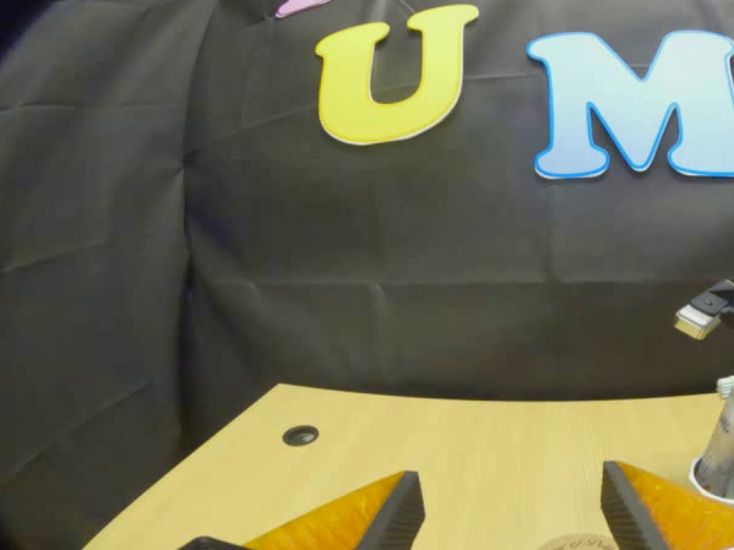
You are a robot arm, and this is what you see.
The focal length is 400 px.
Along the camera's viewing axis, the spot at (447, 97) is 64 cm out.
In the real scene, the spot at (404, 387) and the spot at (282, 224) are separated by 45 cm, point to point.
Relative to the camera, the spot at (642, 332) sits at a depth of 54 cm.
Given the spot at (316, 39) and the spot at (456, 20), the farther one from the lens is the spot at (316, 39).
